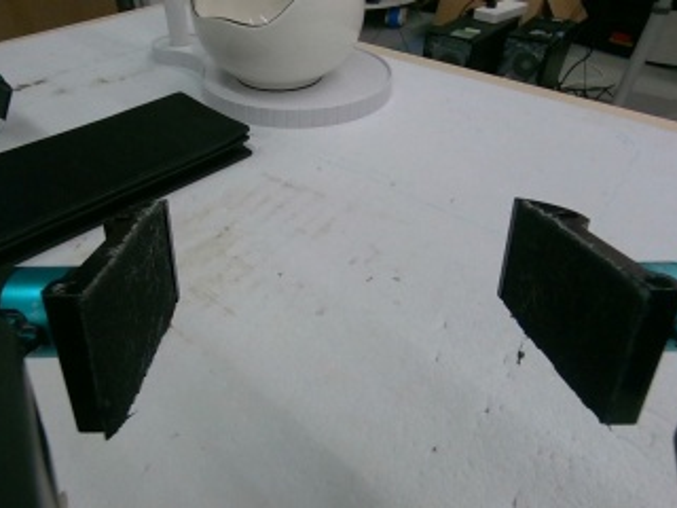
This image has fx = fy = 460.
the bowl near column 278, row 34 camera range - 0.316 m
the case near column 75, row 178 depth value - 0.256 m
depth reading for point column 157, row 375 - 0.178 m
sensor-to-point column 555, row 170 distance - 0.318 m
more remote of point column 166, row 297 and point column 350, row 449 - Point column 350, row 449
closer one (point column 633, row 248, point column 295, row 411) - Point column 295, row 411
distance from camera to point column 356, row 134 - 0.346 m
